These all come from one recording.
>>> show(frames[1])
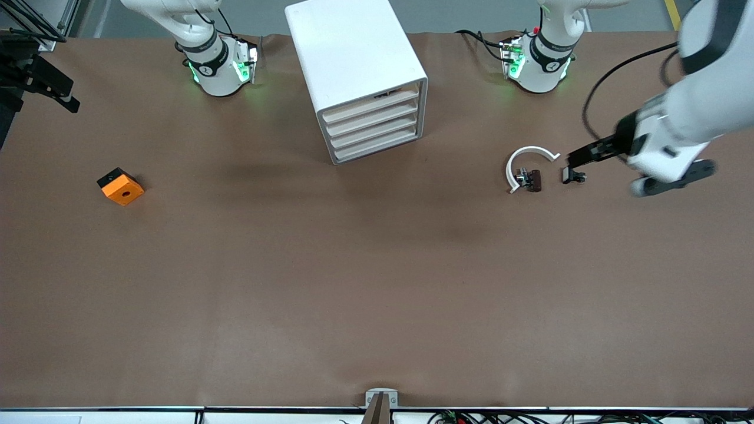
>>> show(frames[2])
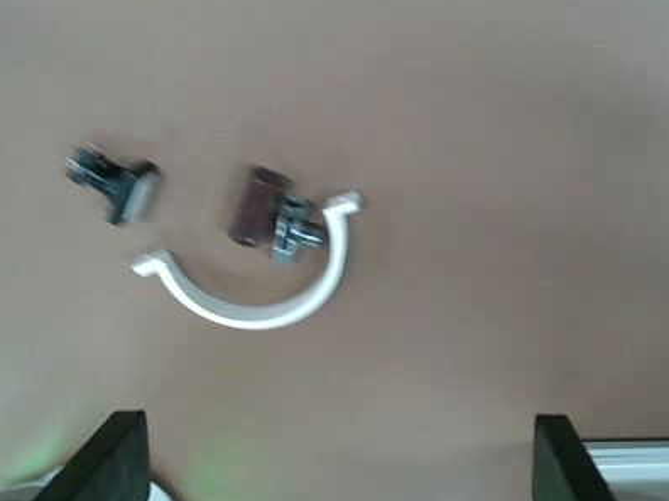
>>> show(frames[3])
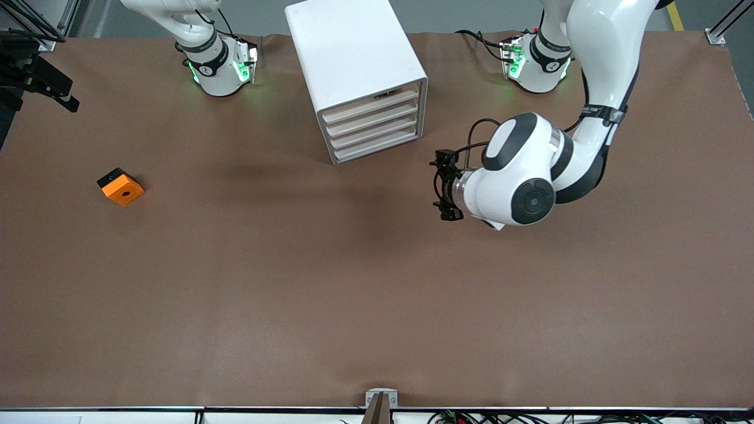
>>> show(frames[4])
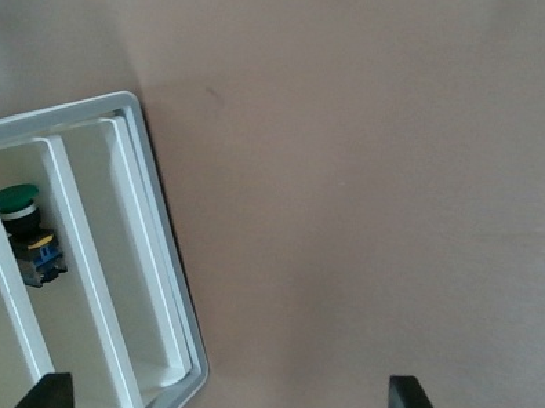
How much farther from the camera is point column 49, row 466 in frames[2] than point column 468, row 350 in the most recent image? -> 327 mm.
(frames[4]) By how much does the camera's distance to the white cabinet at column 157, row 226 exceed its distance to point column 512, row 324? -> About 123 mm.
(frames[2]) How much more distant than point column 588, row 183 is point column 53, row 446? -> About 165 mm.
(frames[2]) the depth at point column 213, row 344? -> About 619 mm.
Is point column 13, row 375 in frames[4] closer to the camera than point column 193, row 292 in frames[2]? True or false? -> True.
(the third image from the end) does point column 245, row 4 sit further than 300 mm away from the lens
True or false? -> True.
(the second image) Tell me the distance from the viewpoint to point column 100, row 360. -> About 635 mm.
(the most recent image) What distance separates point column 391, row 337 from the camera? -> About 401 mm.
